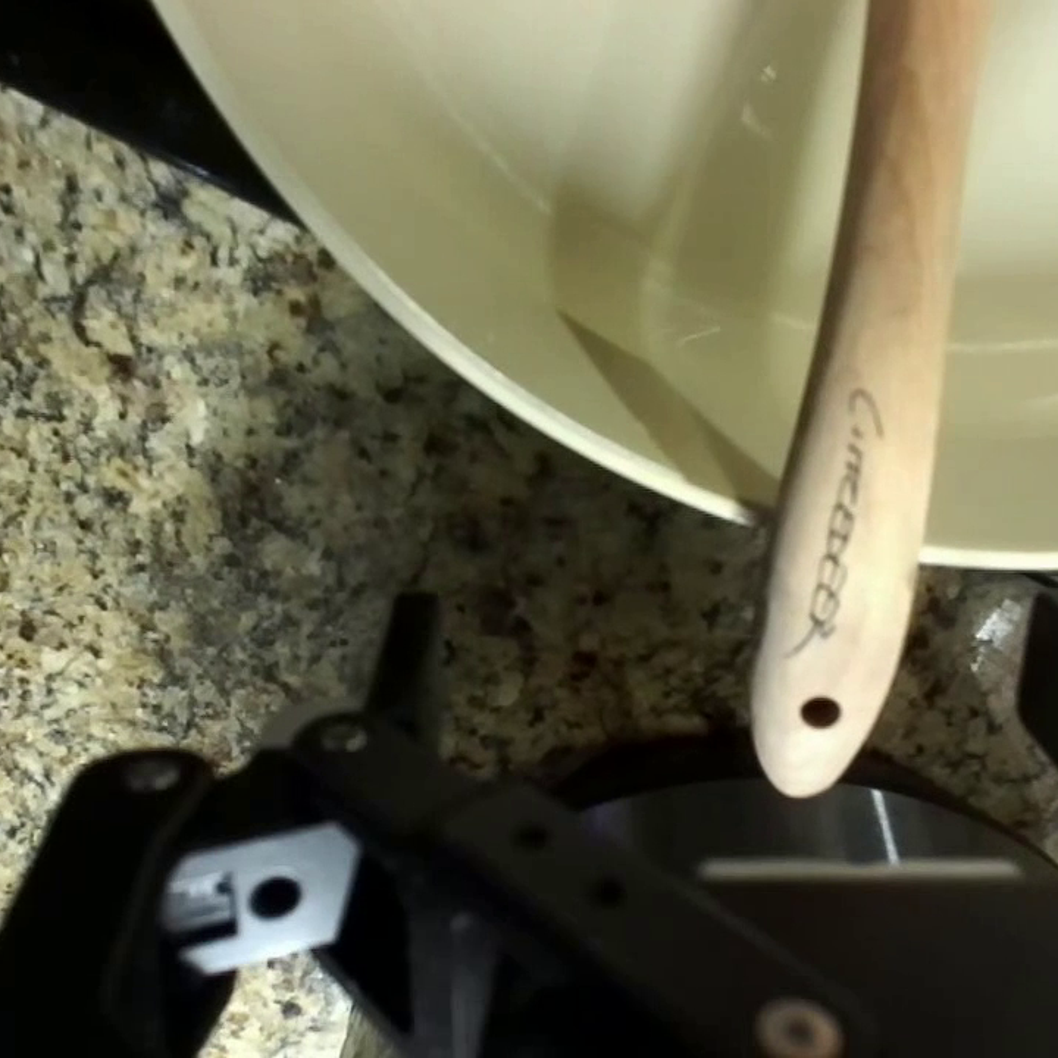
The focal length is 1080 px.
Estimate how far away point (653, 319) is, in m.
0.198
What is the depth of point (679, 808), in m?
0.298
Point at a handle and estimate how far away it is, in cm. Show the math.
Pixel: (855, 487)
Edge pixels: (807, 385), (938, 405)
Size in pixels = √((938 - 807)² + (405 - 385)²) = 133 px
Actual size ≈ 1.8 cm
Distance = focal length · actual size / size in pixels = 1080 · 1.8 / 133 = 14.6 cm
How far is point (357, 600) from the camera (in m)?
0.331
